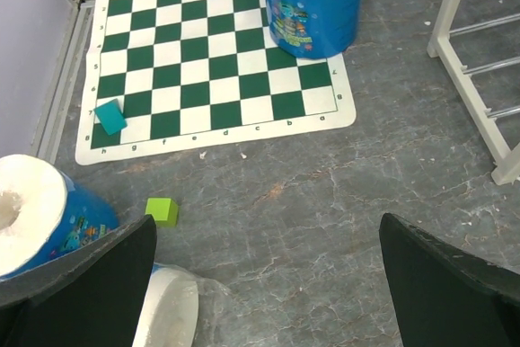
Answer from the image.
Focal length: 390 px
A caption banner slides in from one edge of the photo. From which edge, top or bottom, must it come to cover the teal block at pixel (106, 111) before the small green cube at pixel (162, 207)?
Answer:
top
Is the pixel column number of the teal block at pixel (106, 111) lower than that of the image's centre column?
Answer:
yes
